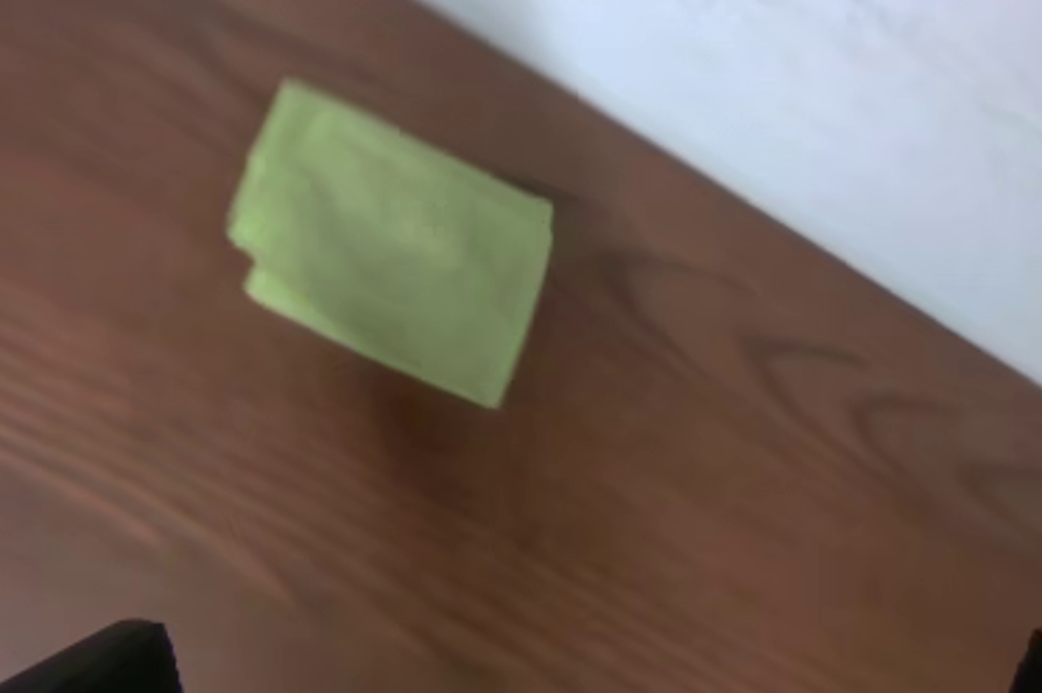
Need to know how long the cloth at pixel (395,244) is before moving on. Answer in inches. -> approx. 6 in
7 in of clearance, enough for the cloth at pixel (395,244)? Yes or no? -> yes
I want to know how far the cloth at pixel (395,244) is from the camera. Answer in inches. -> approx. 18 in
